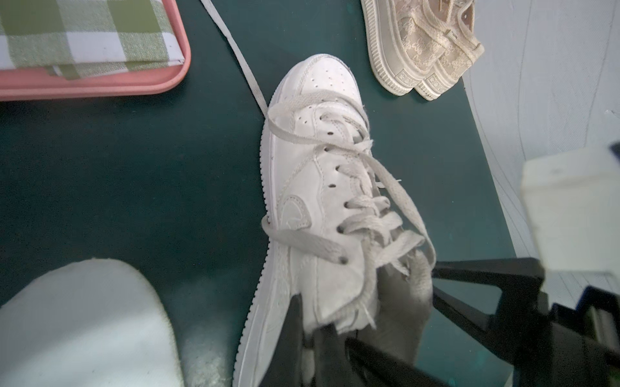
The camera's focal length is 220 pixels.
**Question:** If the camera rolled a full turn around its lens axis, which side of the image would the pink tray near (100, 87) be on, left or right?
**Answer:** left

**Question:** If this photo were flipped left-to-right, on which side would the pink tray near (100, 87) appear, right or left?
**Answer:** right

